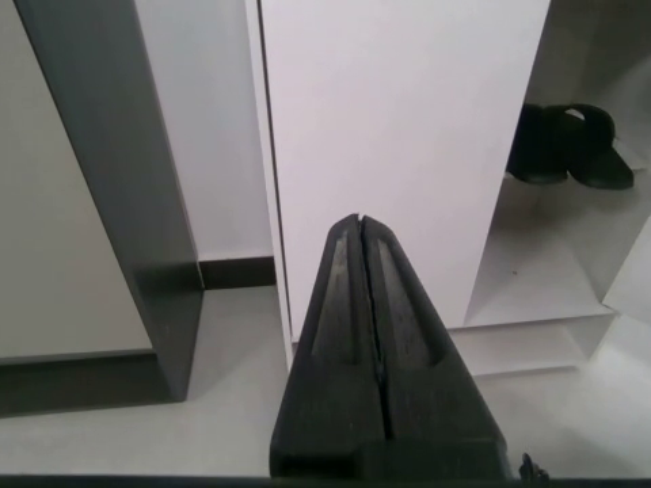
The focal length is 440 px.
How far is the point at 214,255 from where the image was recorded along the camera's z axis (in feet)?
2.753

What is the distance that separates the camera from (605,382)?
0.729m

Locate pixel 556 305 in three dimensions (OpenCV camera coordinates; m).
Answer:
(0.345, 0.093, 0.672)

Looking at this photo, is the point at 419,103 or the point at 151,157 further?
the point at 151,157

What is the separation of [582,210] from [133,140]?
66.7cm

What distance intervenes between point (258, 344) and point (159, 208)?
0.299m

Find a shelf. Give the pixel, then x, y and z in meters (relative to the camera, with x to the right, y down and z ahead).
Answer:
(539, 225), at (0.378, -0.032, 0.800)

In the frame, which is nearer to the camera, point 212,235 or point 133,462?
point 133,462

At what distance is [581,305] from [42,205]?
27.95 inches

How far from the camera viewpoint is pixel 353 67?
38.6cm

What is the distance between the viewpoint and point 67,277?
19.68 inches

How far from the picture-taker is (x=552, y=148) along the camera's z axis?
1.889ft

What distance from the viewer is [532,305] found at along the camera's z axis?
26.54 inches

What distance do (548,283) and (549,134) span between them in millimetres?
237

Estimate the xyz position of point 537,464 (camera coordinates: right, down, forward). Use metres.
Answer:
(0.303, 0.315, 0.636)

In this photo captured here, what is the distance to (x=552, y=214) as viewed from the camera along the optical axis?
0.800m

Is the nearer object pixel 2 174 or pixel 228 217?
pixel 2 174

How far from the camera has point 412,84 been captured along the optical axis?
40.3 cm
